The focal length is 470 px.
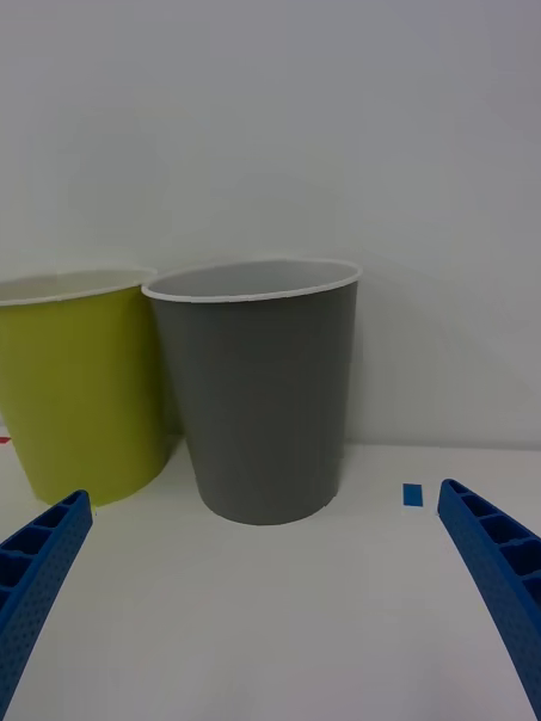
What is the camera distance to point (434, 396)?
1.858 feet

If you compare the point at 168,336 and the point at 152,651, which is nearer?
the point at 152,651

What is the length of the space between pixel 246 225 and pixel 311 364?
221 mm

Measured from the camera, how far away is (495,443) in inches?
22.57

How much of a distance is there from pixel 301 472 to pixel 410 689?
0.615 ft

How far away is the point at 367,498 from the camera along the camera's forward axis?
1.597ft

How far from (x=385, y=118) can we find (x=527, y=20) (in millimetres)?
140

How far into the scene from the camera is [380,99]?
0.467m

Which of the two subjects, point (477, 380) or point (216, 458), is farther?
point (477, 380)

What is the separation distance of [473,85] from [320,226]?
0.194m

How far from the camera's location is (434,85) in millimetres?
454

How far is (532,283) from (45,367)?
1.633 ft

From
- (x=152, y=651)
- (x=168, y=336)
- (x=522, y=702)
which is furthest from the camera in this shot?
(x=168, y=336)

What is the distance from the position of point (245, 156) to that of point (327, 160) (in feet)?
0.293

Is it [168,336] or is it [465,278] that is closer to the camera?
[168,336]

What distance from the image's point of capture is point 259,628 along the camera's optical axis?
344 mm

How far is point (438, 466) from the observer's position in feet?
1.757

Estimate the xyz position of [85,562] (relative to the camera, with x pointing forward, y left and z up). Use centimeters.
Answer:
(41.7, 16.8, -18.3)

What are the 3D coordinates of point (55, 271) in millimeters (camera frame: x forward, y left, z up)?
(602, 278, 115)

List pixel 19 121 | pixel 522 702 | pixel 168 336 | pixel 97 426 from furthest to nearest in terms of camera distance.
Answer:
pixel 19 121 > pixel 97 426 > pixel 168 336 > pixel 522 702

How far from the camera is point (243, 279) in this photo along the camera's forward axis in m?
0.541

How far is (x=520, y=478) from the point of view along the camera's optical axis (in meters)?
0.505

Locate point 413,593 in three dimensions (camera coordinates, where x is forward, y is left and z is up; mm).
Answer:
(366, -113, -184)
